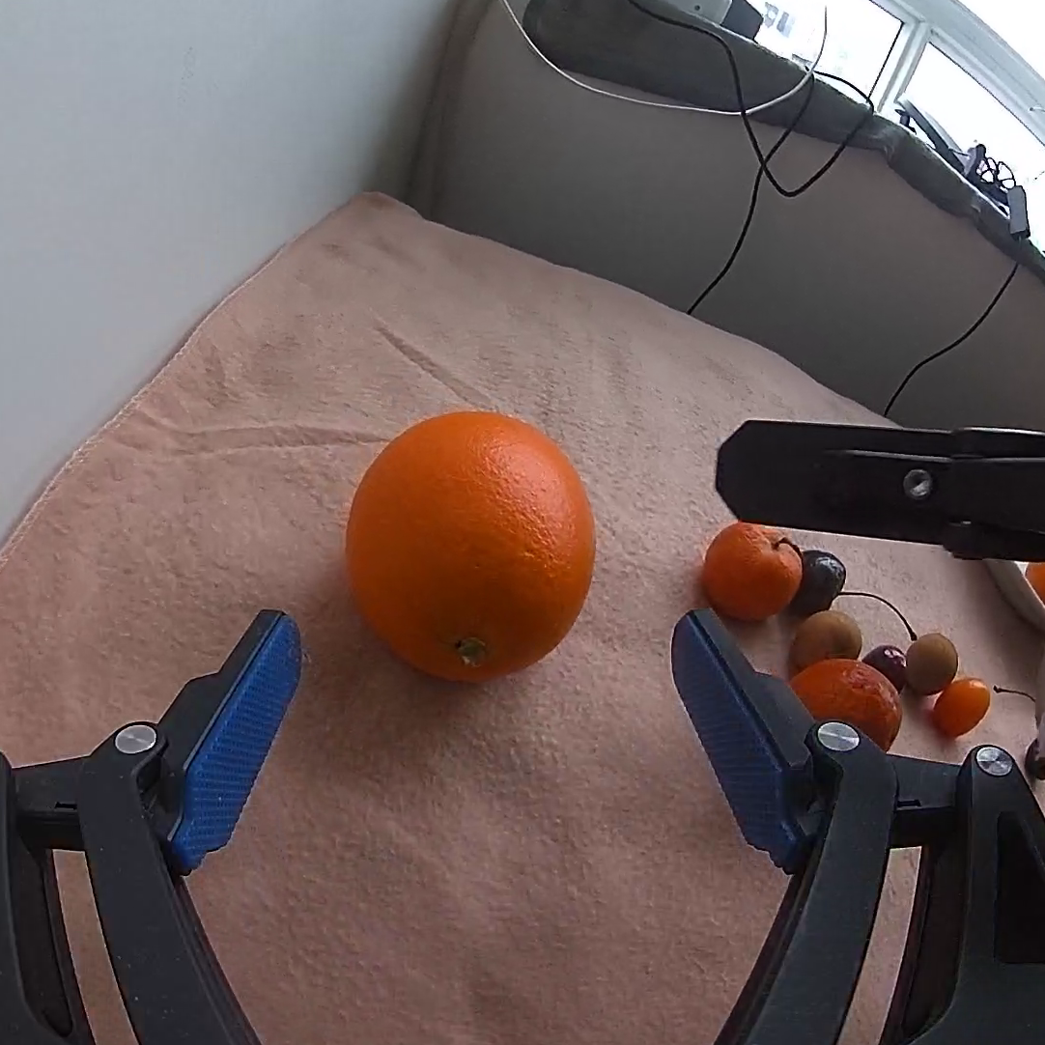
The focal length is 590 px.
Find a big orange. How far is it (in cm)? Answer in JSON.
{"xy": [468, 522], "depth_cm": 12.8}
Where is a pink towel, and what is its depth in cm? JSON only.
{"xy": [517, 875], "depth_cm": 11.7}
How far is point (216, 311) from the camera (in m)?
0.221
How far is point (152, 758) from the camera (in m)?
0.065
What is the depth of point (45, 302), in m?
0.120
